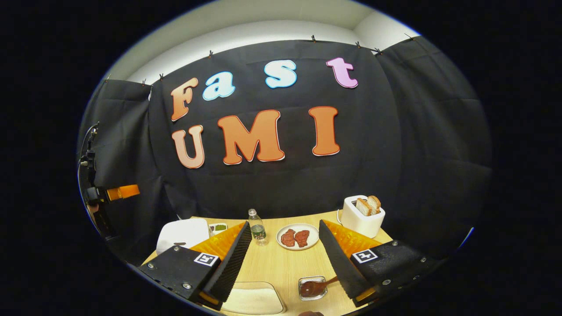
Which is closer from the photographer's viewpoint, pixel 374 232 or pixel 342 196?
pixel 374 232

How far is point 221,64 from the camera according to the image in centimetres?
66.8

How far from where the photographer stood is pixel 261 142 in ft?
2.479

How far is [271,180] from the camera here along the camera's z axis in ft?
2.620

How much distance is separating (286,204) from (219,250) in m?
0.783

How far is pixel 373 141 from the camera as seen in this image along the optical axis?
731mm

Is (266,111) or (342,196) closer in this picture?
(266,111)

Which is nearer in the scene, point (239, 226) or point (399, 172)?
point (239, 226)

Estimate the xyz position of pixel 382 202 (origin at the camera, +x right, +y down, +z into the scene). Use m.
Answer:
(0.739, 0.345, 0.802)

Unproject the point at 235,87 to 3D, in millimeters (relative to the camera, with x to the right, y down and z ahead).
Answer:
(-287, -502, 701)

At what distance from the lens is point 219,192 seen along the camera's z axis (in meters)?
0.831

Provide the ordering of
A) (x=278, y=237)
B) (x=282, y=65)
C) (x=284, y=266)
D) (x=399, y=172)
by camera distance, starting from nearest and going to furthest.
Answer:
1. (x=284, y=266)
2. (x=278, y=237)
3. (x=282, y=65)
4. (x=399, y=172)

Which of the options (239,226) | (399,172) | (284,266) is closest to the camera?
(239,226)

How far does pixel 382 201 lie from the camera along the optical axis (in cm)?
80.1

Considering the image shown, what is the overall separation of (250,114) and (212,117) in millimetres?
248

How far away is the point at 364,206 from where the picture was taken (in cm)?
45.0

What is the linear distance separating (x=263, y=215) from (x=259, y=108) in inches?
29.41

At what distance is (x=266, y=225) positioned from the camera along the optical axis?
69.1cm

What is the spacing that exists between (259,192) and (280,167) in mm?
220

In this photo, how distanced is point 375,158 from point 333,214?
0.472 metres

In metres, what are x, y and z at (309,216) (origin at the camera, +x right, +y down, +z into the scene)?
(0.151, 0.356, 0.731)

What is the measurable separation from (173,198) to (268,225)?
33.80 inches

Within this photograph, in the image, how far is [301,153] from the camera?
76.4cm
